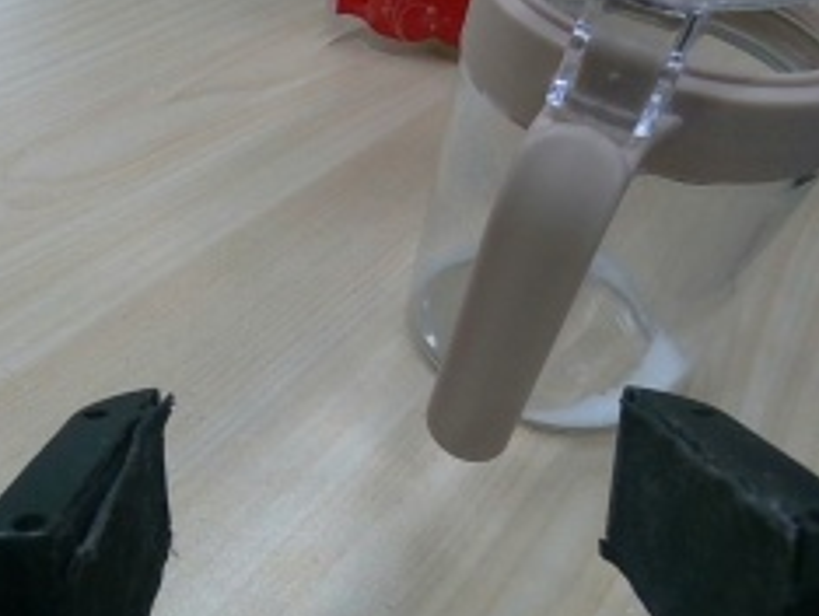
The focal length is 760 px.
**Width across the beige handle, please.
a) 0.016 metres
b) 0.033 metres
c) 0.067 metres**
a)

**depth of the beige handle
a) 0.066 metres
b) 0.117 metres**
b)

